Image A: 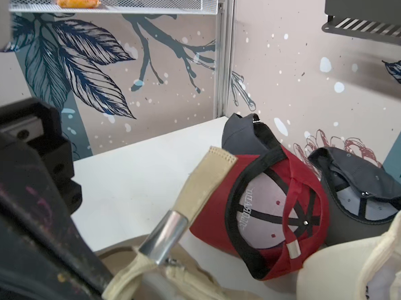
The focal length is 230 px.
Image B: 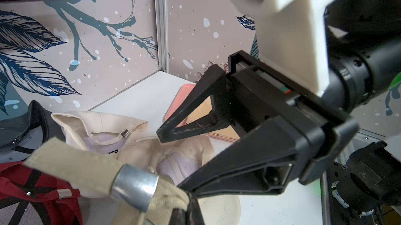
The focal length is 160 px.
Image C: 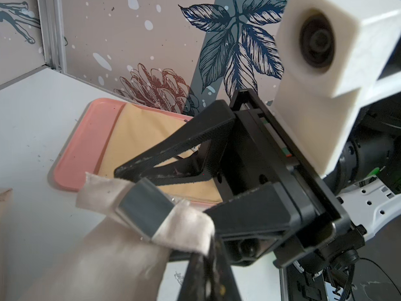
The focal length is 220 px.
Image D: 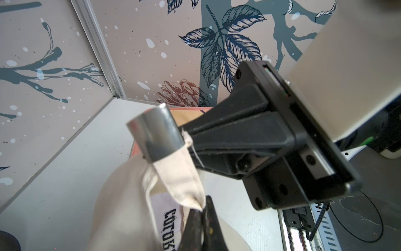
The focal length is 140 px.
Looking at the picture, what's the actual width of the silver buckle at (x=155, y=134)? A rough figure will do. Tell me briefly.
Probably around 22 millimeters.

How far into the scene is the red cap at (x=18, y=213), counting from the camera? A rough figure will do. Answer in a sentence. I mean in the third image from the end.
I'd estimate 297 millimeters.

